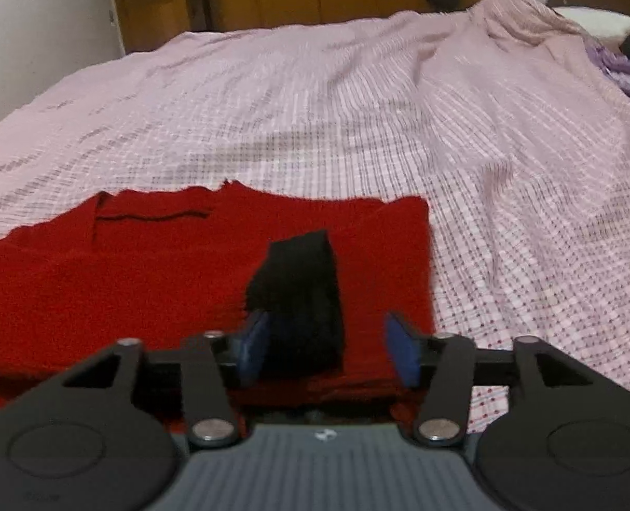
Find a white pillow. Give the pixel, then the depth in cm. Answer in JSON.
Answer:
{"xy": [597, 23], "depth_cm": 66.4}

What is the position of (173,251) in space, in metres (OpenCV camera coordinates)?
(-0.102, -0.002, 0.266)

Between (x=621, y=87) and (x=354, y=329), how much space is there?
0.603m

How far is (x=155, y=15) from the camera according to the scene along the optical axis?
2506 millimetres

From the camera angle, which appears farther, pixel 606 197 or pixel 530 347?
pixel 606 197

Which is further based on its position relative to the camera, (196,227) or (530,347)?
(196,227)

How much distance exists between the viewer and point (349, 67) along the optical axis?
23.36 inches

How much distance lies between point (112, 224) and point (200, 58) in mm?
784

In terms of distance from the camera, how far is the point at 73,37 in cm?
218.3

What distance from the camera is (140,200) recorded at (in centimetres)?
33.7

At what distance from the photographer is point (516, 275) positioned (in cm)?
22.4

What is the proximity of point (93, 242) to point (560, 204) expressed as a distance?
1.306 feet

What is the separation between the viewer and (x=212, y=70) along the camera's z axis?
736mm

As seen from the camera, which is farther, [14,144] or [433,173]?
[14,144]

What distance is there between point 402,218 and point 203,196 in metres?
0.180

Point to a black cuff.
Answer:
[301, 290]

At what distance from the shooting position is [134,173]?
1.245ft

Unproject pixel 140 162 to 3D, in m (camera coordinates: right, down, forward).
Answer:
(-0.194, -0.100, 0.389)

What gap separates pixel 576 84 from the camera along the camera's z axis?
0.422 m
